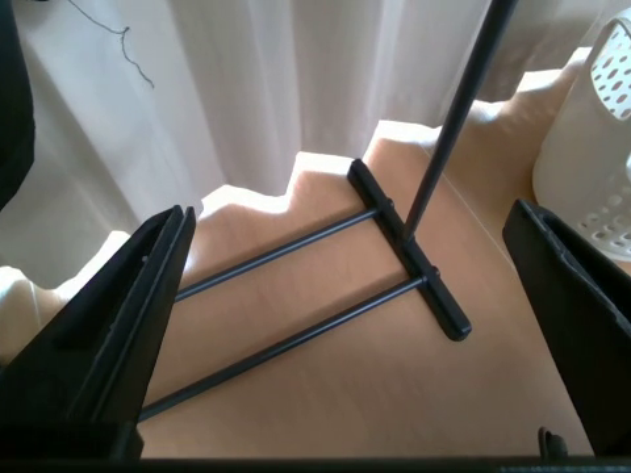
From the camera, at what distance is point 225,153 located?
0.785m

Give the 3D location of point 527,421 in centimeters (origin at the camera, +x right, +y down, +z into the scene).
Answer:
(34.8, 30.4, 70.6)

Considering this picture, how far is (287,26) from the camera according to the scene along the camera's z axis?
2.130ft

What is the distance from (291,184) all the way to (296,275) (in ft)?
0.714

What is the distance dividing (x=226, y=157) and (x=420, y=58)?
1.374ft

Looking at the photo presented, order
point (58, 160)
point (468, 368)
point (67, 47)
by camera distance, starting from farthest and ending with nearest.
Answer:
1. point (468, 368)
2. point (58, 160)
3. point (67, 47)

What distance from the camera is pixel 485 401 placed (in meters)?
0.722

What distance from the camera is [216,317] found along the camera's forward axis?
2.612ft

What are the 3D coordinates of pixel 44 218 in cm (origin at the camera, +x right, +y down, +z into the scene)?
(-42.7, -2.8, 67.2)

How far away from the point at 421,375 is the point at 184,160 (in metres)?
0.554

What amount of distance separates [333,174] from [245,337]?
403 mm

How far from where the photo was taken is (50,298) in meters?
0.818

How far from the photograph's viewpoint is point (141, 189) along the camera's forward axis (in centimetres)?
65.2

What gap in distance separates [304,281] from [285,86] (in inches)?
14.05

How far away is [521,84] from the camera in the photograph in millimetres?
1073

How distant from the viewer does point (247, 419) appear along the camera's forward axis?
0.709m

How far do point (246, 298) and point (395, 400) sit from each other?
0.320m

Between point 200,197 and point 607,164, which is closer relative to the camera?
point 607,164

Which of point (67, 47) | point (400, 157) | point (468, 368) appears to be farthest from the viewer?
point (400, 157)

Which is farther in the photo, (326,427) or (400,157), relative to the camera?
(400,157)

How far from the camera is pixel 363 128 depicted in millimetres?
864

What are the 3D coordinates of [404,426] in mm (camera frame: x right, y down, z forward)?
(143, 310, 703)

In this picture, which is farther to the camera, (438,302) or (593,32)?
(593,32)
